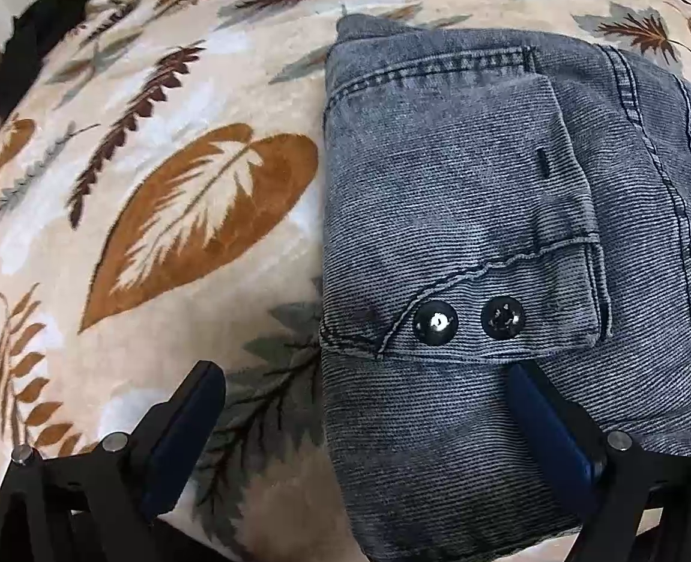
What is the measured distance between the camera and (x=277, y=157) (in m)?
0.197

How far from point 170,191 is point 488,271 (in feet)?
0.601

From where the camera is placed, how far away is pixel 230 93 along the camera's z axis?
0.239 m

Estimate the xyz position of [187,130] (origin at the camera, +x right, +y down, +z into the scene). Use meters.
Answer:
(-0.114, -0.105, 0.229)

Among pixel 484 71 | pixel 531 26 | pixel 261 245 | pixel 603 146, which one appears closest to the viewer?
pixel 603 146

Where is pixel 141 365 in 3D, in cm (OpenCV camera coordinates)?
(-9.8, 4.2, 15.5)

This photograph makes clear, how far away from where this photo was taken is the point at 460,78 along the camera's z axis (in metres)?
0.125

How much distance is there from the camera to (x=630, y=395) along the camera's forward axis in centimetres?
8.3

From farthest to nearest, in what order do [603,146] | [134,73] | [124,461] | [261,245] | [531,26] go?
[134,73] > [531,26] > [261,245] > [603,146] > [124,461]

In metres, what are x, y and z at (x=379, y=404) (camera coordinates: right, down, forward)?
(0.010, 0.038, 0.108)

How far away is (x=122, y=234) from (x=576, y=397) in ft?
0.774

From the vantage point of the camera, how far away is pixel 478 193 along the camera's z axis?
0.114 metres

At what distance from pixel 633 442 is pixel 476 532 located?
0.160 feet

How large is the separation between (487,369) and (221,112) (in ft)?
0.767

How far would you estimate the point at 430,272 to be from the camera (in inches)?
4.44

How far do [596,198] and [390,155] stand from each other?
0.240 ft

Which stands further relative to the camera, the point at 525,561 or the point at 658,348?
the point at 525,561

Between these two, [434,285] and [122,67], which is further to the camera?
[122,67]

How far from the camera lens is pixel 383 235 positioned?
0.120 metres

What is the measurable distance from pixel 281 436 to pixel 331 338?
4.9 cm

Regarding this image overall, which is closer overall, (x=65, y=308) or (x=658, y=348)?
(x=658, y=348)

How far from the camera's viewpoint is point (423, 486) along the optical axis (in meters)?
0.091

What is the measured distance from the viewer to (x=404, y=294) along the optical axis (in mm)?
114
